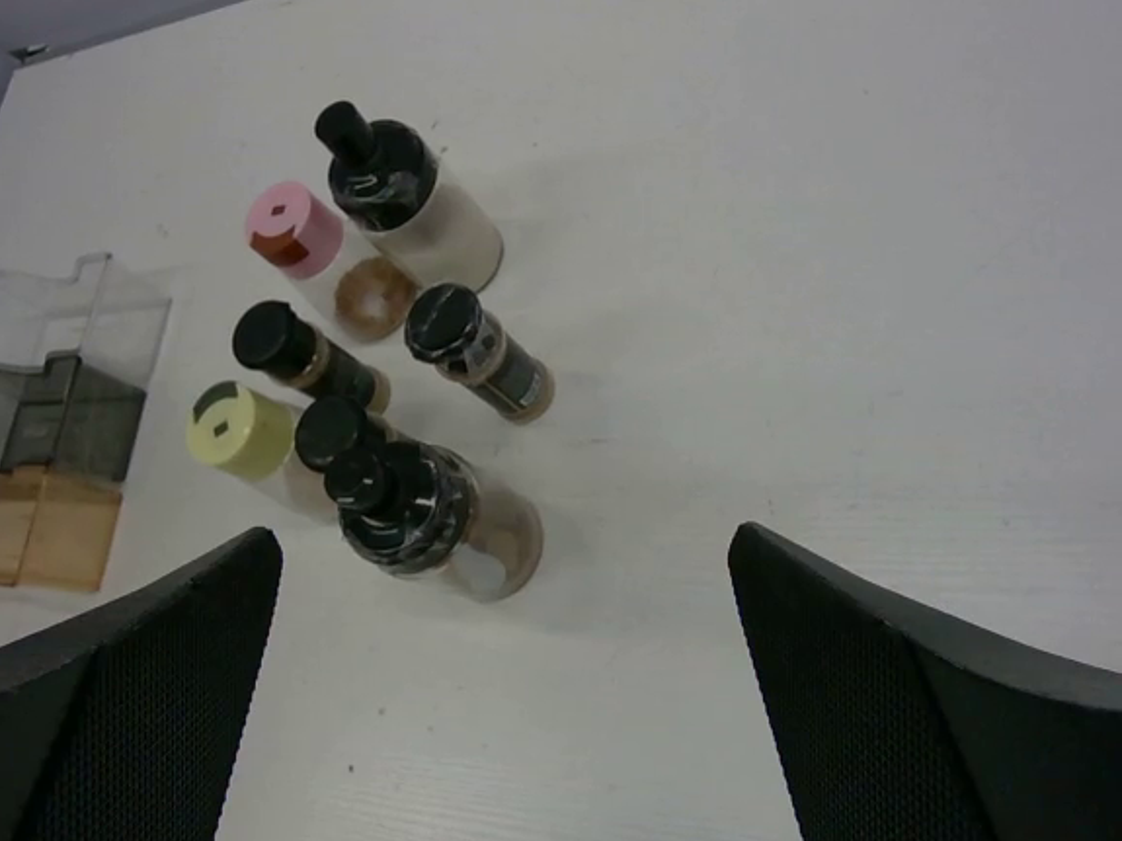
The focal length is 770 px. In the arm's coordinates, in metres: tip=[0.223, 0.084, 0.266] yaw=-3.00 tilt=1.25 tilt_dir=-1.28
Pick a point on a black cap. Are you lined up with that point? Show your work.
Black cap: pixel (274, 342)
Going straight down, the gripper lands at: (724, 632)
Error right in the picture ≈ -0.201 m
Error up in the picture ≈ 0.145 m
Picture right, in the arm's axes = (cos(yaw), sin(yaw)) = (cos(-3.00), sin(-3.00)) = (-0.990, -0.141)
Picture up, in the arm's axes = (-sin(yaw), cos(yaw)) = (0.141, -0.990)
Move = error right · picture right + error up · picture up = -0.201 · (-0.990, -0.141) + 0.145 · (0.141, -0.990) = (0.219, -0.115) m
Goal = tip + move = (0.223, 0.084) + (0.219, -0.115) = (0.442, -0.031) m
Length of the move = √(0.219² + (-0.115)²) = 0.247 m
Lined up (within 0.02 m)? 0.247 ≥ 0.02, so no
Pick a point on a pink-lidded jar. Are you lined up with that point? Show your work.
Pink-lidded jar: pixel (356, 287)
Going straight down, the gripper lands at: (724, 632)
Error right in the picture ≈ -0.192 m
Error up in the picture ≈ 0.204 m
Picture right, in the arm's axes = (cos(yaw), sin(yaw)) = (cos(-3.00), sin(-3.00)) = (-0.990, -0.141)
Picture up, in the arm's axes = (-sin(yaw), cos(yaw)) = (0.141, -0.990)
Move = error right · picture right + error up · picture up = -0.192 · (-0.990, -0.141) + 0.204 · (0.141, -0.990) = (0.219, -0.175) m
Goal = tip + move = (0.223, 0.084) + (0.219, -0.175) = (0.442, -0.091) m
Length of the move = √(0.219² + (-0.175)²) = 0.280 m
Lined up (within 0.02 m)? 0.280 ≥ 0.02, so no
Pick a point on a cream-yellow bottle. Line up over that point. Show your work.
Cream-yellow bottle: pixel (239, 434)
Going straight down, the gripper lands at: (724, 632)
Error right in the picture ≈ -0.214 m
Error up in the picture ≈ 0.095 m
Picture right, in the arm's axes = (cos(yaw), sin(yaw)) = (cos(-3.00), sin(-3.00)) = (-0.990, -0.141)
Picture up, in the arm's axes = (-sin(yaw), cos(yaw)) = (0.141, -0.990)
Move = error right · picture right + error up · picture up = -0.214 · (-0.990, -0.141) + 0.095 · (0.141, -0.990) = (0.225, -0.064) m
Goal = tip + move = (0.223, 0.084) + (0.225, -0.064) = (0.448, 0.020) m
Length of the move = √(0.225² + (-0.064)²) = 0.234 m
Lined up before moving (within 0.02 m)? 0.234 ≥ 0.02, so no
